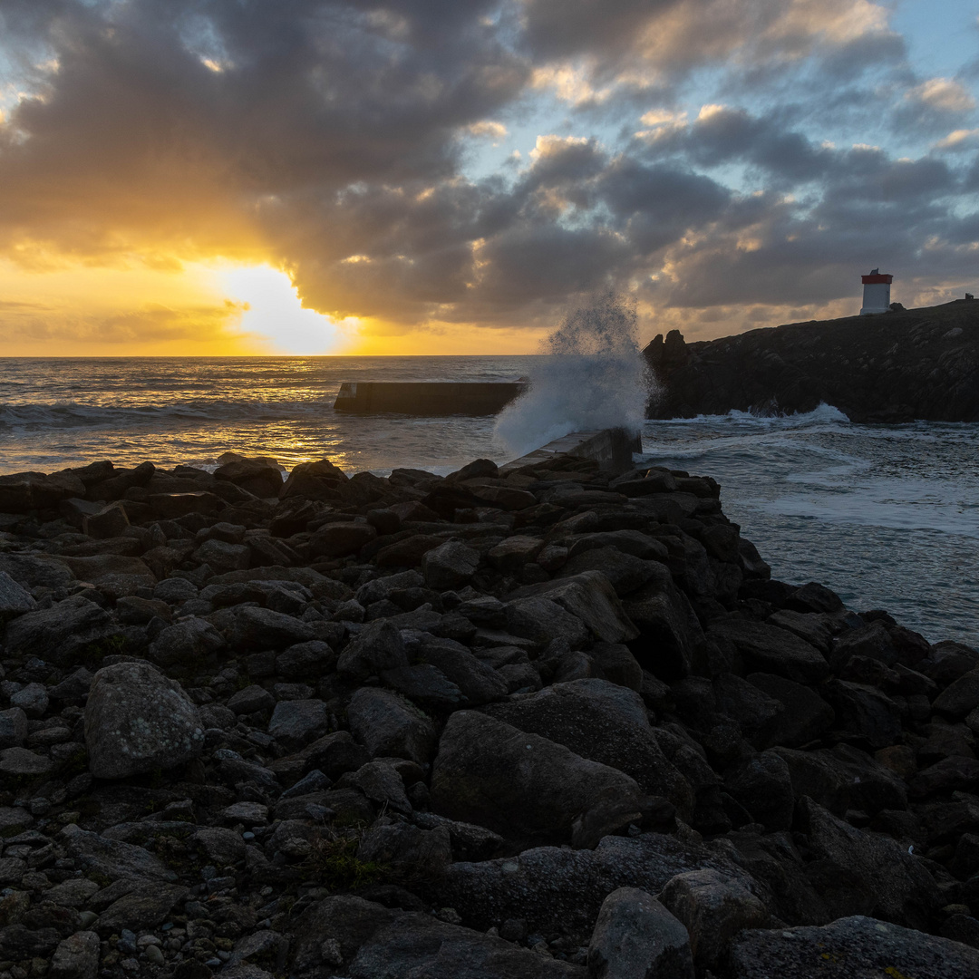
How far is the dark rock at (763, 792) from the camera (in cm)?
305.3
